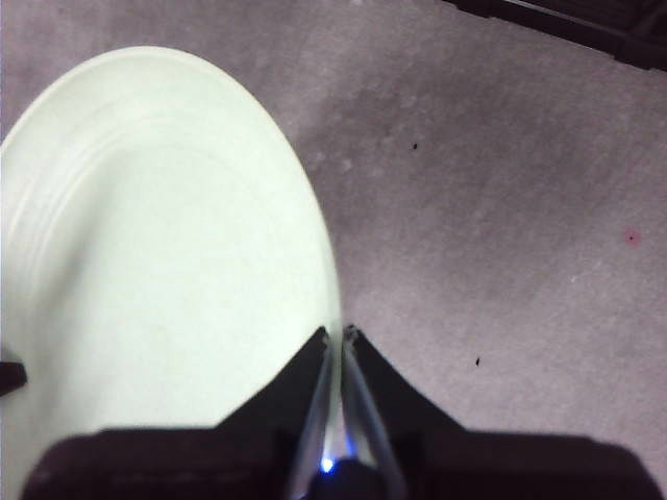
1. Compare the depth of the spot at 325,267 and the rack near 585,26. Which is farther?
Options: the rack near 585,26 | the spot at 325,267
the rack near 585,26
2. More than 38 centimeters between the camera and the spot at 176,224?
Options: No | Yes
No
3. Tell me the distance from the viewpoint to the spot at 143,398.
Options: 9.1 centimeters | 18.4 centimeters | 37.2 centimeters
18.4 centimeters
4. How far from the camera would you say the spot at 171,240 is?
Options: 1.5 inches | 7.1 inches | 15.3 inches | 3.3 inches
7.1 inches
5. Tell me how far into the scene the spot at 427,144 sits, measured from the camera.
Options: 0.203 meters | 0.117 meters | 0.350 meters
0.350 meters
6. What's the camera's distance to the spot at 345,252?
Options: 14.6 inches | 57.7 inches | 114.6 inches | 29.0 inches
14.6 inches
